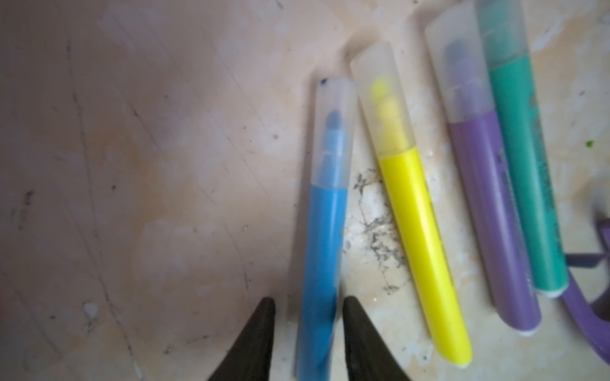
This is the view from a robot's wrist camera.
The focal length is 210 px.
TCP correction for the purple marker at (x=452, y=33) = 54 mm right, 100 mm up
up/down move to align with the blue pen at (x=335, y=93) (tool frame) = 82 mm up
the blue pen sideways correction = 10 mm right
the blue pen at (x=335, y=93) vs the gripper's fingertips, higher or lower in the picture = higher
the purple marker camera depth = 80 mm
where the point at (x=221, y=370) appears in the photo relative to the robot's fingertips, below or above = below
